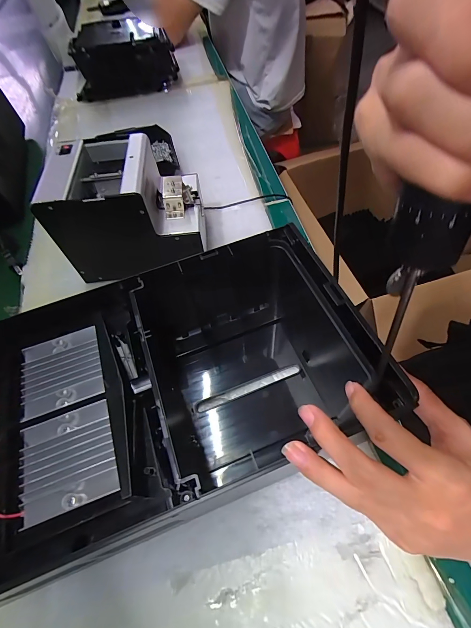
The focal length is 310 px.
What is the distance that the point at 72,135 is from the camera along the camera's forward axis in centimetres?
73.0

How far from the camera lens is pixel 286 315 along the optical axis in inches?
15.32

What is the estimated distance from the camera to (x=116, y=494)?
8.04 inches

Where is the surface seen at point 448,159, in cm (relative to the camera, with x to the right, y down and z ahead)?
(7.6, -5.5, 11.0)

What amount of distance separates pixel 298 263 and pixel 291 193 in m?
0.881

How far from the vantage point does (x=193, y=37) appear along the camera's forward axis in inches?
37.01

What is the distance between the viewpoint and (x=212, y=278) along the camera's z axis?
0.370 meters

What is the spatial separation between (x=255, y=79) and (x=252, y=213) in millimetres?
798

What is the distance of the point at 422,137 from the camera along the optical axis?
110 mm

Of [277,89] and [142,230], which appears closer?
[142,230]

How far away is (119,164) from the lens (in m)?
0.432

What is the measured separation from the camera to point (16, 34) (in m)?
1.077

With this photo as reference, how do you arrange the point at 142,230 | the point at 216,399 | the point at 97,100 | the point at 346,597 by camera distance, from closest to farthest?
the point at 346,597 < the point at 216,399 < the point at 142,230 < the point at 97,100

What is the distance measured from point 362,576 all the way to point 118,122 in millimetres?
907

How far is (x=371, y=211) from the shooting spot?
130.6 centimetres

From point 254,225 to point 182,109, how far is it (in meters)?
0.405

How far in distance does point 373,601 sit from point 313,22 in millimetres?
1824

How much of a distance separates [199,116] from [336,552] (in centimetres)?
77.8

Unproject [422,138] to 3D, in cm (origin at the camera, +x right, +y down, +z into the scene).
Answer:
(6.7, -6.3, 11.1)

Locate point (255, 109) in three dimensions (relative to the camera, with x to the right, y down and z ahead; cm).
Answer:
(6.9, -70.8, 107.4)

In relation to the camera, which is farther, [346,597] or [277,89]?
[277,89]

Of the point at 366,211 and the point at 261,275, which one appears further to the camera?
the point at 366,211

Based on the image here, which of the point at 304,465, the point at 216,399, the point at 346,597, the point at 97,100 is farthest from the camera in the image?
the point at 97,100
